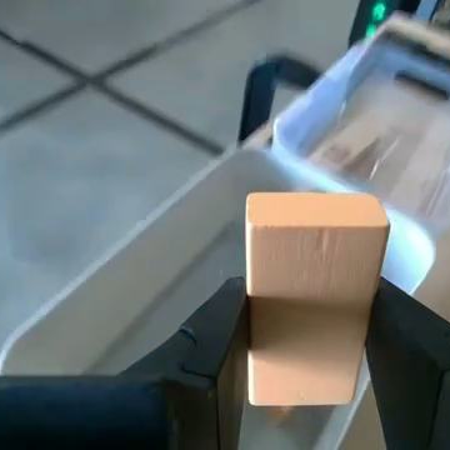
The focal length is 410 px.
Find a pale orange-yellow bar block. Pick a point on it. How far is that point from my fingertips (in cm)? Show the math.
Where the fingertips would meet: pixel (306, 299), depth: about 11.0 cm
Pale orange-yellow bar block: pixel (318, 233), depth: about 8.4 cm
Forward = object depth - fingertip depth = 8.4 - 11.0 = -2.6 cm
Right of the fingertips: about 0.0 cm
Down from the fingertips: about -1.8 cm
Total distance = sqrt(forward^2 + right^2 + down^2) = sqrt((-2.6)^2 + 0.0^2 + (-1.8)^2) = 3.2 cm
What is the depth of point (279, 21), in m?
2.48
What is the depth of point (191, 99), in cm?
184.4
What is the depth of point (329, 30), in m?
2.48
